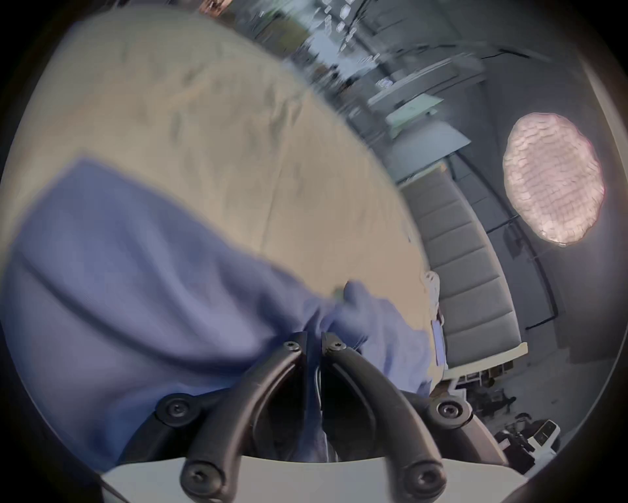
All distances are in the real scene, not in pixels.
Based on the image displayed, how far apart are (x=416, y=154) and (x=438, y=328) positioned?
9.953 ft

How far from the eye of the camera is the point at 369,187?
0.492 meters

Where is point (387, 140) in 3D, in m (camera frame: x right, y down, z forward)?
(1.594, -2.440, 3.420)

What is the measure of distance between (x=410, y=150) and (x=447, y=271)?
2908 mm

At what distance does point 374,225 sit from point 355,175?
143mm

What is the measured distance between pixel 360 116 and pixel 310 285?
244.20 inches

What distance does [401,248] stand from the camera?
50.0cm

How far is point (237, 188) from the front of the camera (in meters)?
0.142

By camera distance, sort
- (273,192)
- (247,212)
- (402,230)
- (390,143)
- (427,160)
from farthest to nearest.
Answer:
(390,143) > (427,160) > (402,230) > (273,192) > (247,212)

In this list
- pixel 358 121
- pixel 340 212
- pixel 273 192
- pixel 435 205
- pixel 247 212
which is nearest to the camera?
pixel 247 212

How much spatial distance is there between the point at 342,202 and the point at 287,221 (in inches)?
5.90

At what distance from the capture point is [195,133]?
120mm

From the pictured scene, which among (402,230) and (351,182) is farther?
(402,230)

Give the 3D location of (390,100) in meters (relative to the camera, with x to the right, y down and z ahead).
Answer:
(2.261, -4.529, 4.020)

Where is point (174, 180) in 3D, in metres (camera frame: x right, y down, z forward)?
(-0.096, -0.049, 0.098)

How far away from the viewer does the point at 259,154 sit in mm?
179

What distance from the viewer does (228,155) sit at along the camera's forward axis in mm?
144

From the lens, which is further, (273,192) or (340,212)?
(340,212)

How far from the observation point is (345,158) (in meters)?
0.431

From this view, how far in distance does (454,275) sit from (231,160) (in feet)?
3.087

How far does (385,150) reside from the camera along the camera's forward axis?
3.287 meters

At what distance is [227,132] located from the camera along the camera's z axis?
150 mm

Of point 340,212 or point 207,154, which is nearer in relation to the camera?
point 207,154
